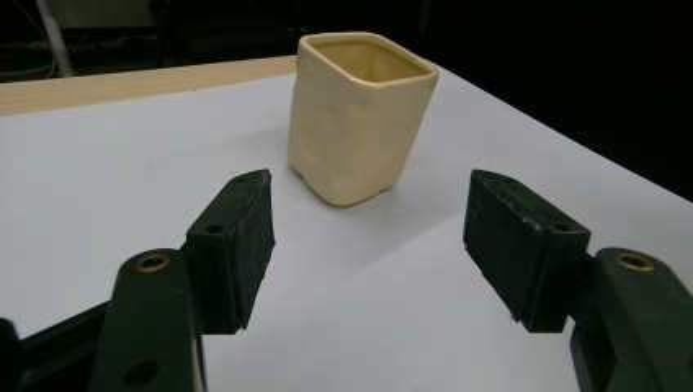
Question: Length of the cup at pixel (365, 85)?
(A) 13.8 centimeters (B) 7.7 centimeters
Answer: A

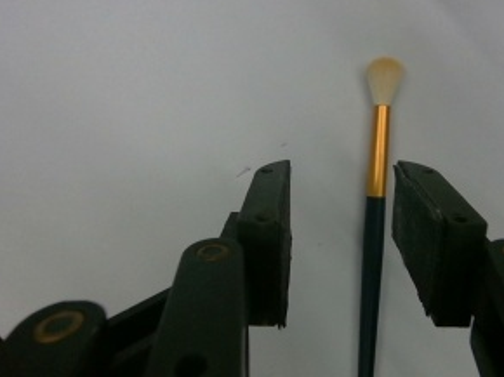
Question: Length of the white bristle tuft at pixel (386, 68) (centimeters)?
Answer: 1.8 centimeters

